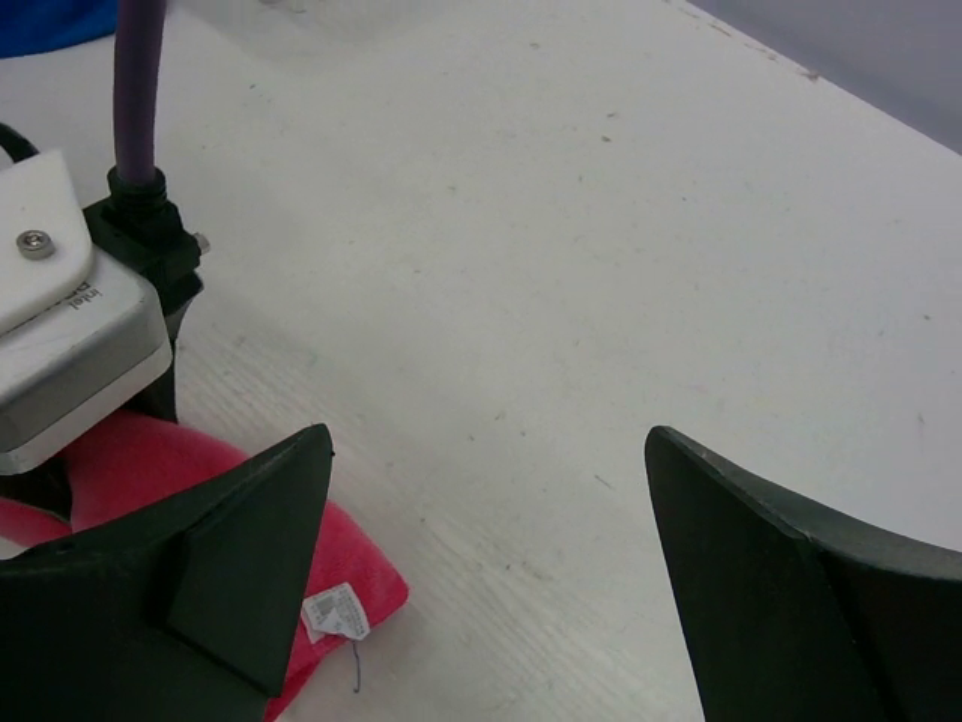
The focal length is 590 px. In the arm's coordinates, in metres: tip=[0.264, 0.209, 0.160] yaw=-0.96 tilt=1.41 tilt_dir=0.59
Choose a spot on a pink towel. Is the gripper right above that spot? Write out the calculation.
Pink towel: pixel (136, 459)
Spot straight below the gripper: (451, 566)
Error right in the image: about -0.116 m
Error up in the image: about 0.017 m
Image right, in the arm's axes = (cos(yaw), sin(yaw)) = (cos(-0.96), sin(-0.96)) = (0.574, -0.819)
Image up, in the arm's axes = (-sin(yaw), cos(yaw)) = (0.819, 0.574)
Move = error right * image right + error up * image up = -0.116 * (0.574, -0.819) + 0.017 * (0.819, 0.574) = (-0.053, 0.105) m
New position = tip + move = (0.264, 0.209) + (-0.053, 0.105) = (0.211, 0.314) m
Length of the move = sqrt((-0.053)^2 + 0.105^2) = 0.118 m
Lined up (within 0.02 m)? 0.118 >= 0.02, so no
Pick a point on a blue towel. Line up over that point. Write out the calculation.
Blue towel: pixel (54, 29)
Spot straight below the gripper: (451, 566)
Error right in the image: about -0.277 m
Error up in the image: about 0.330 m
Image right, in the arm's axes = (cos(yaw), sin(yaw)) = (cos(-0.96), sin(-0.96)) = (0.574, -0.819)
Image up, in the arm's axes = (-sin(yaw), cos(yaw)) = (0.819, 0.574)
Move = error right * image right + error up * image up = -0.277 * (0.574, -0.819) + 0.330 * (0.819, 0.574) = (0.111, 0.416) m
New position = tip + move = (0.264, 0.209) + (0.111, 0.416) = (0.375, 0.625) m
Length of the move = sqrt(0.111^2 + 0.416^2) = 0.431 m
Lined up to begin with (within 0.02 m)? 0.431 >= 0.02, so no
